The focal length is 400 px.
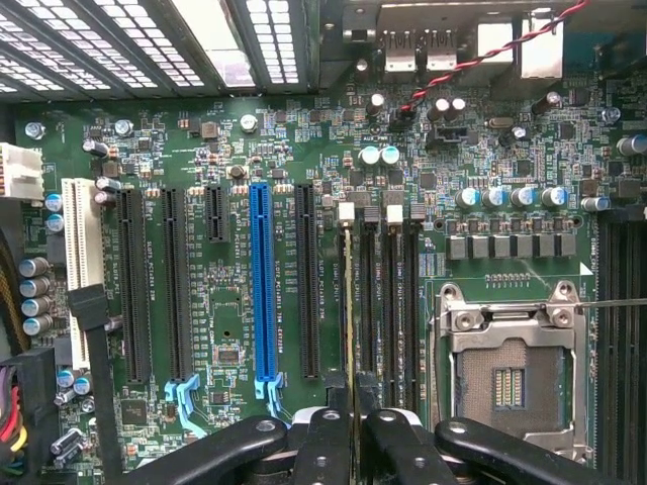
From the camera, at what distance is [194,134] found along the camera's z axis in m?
0.19

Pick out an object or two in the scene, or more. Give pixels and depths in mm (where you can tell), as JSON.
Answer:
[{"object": "white latch", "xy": [348, 211], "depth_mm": 171}, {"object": "ram stick", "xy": [350, 313]}, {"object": "empty socket", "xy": [505, 379], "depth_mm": 191}]

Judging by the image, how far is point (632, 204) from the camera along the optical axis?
0.615 ft

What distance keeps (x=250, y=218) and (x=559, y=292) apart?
0.15 meters

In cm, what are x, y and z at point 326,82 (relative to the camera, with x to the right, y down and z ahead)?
(0.2, -7.7, 18.5)

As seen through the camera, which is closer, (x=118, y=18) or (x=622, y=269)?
(x=118, y=18)

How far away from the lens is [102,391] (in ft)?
0.59

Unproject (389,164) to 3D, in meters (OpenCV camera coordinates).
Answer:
(0.031, -0.038, 0.181)

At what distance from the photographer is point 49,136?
186 mm

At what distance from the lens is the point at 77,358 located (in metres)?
0.18

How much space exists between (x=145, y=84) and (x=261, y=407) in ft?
0.52

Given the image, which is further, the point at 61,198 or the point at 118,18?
the point at 61,198

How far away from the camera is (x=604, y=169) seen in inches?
7.42

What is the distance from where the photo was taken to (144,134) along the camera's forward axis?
7.35 inches

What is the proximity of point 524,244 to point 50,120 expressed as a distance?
23.0 centimetres

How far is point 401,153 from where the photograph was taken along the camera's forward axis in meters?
0.19

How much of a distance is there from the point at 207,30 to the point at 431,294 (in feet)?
0.47

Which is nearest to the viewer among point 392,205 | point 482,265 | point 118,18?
point 118,18
